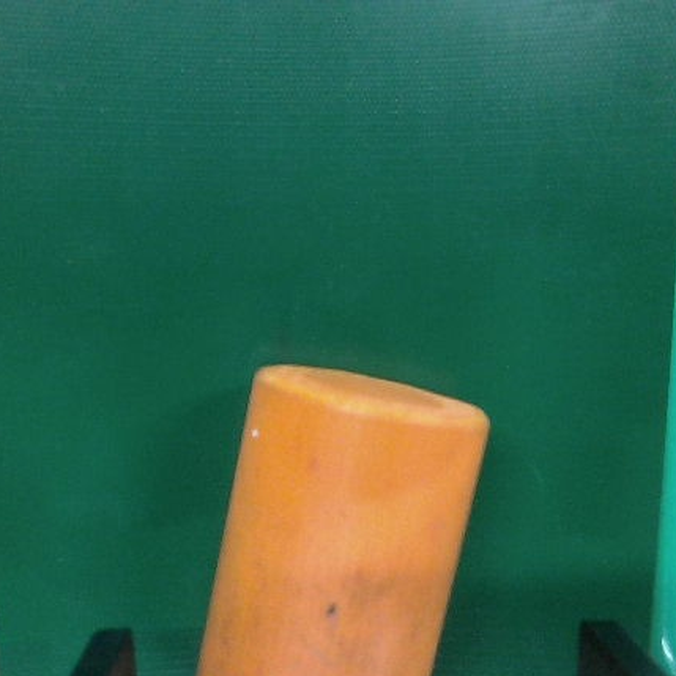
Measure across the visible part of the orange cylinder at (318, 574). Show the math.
Physical size: about 4.7 cm
Edge pixels: (220, 555), (448, 599)
Size in the image = sqrt((448 - 220)^2 + (599 - 555)^2) = 232 px
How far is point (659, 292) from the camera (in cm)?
15.5
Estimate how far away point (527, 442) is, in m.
0.160
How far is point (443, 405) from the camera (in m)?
0.147
